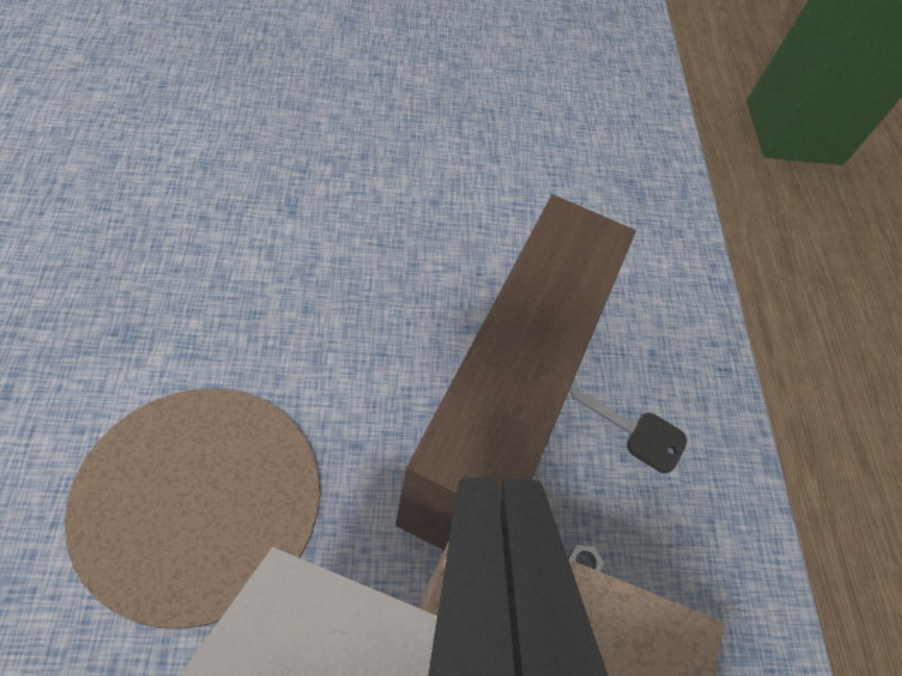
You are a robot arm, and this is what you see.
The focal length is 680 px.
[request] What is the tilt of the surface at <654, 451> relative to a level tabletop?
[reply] 0°
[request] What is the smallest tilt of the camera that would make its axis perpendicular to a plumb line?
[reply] 59°
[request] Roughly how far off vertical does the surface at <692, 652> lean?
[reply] 90°
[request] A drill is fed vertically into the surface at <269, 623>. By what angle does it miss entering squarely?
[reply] 36°
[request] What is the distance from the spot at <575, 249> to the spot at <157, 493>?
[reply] 194 mm
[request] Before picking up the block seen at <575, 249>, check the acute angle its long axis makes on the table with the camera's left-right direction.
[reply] 65°
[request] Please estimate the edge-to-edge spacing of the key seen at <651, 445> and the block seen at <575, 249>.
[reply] 6 mm
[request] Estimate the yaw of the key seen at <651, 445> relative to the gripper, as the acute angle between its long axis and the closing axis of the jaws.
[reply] 31°
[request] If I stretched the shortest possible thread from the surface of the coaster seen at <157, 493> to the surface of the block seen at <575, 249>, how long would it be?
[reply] 32 mm
